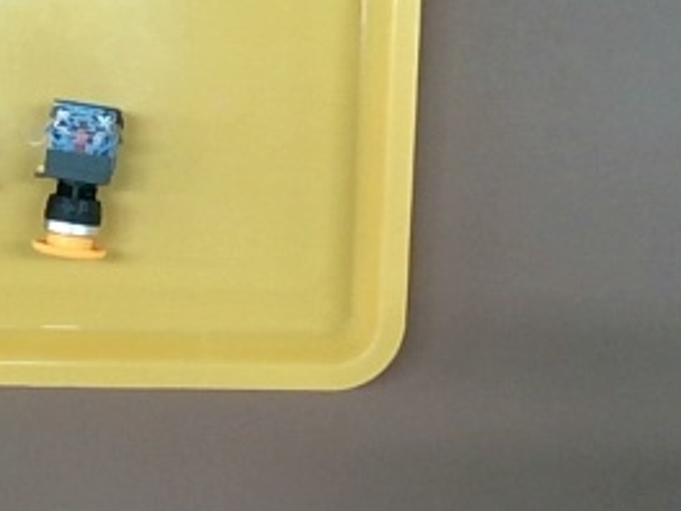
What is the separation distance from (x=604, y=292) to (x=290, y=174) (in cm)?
18.1

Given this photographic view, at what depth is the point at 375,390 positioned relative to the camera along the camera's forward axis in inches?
21.80

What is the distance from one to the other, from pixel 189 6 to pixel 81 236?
0.131 meters

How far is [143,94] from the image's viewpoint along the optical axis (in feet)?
1.697

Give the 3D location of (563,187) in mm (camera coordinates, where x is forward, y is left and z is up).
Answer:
(547, -116, 36)

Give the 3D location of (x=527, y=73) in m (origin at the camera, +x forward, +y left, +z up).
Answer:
(0.536, -0.095, 0.094)

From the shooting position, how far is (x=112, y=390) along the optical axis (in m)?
0.539

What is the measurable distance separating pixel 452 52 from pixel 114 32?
17.5 cm

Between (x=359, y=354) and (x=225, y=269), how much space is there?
3.34 inches

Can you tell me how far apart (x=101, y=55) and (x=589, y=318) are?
29.6cm

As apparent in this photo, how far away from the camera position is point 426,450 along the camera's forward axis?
0.562 metres

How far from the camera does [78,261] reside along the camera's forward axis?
52.7 cm

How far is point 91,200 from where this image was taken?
49.8 cm

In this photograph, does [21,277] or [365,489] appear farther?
[365,489]

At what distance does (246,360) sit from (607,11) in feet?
0.848

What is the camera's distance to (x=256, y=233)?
21.10 inches

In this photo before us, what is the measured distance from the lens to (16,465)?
1.769 ft

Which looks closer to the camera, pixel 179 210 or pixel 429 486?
pixel 179 210

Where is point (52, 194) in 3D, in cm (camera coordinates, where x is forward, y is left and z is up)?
(49.7, 14.7, 3.1)

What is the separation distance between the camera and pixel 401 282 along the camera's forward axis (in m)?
0.524
